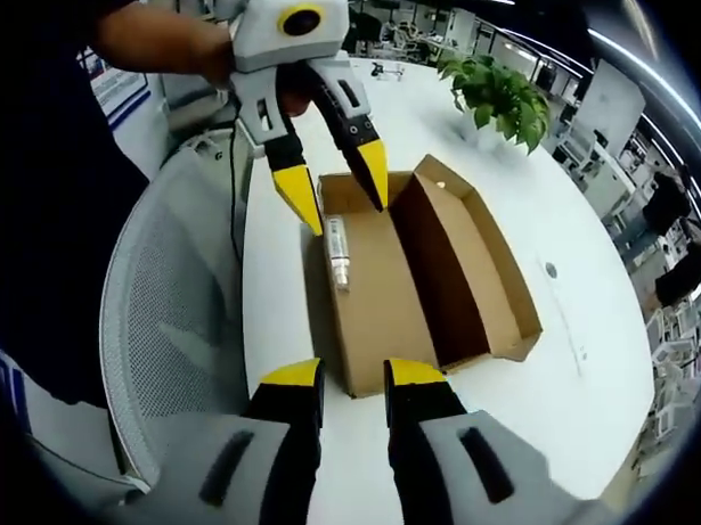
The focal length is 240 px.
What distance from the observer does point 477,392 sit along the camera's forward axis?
0.888ft

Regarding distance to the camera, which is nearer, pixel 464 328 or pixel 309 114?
pixel 464 328

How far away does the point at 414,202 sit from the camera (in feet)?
1.176

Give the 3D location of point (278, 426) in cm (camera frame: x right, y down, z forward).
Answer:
(-2.1, 4.8, 5.6)

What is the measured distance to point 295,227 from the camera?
15.47 inches

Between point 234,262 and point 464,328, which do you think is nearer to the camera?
point 464,328

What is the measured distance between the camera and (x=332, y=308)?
1.069 ft

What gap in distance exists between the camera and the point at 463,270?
0.268 m

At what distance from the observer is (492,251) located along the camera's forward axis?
1.217 feet

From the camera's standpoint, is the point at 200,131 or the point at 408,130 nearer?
the point at 408,130

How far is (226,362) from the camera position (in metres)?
0.276

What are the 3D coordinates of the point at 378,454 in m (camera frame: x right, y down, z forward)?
(0.035, 0.240, 0.226)

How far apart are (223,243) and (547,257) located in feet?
2.167

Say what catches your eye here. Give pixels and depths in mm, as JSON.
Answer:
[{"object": "counter", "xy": [442, 134], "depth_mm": 622}]

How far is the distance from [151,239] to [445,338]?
1.312 ft

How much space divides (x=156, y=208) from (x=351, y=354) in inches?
12.48

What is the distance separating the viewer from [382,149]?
0.152 meters

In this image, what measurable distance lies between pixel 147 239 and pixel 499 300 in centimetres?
49.5
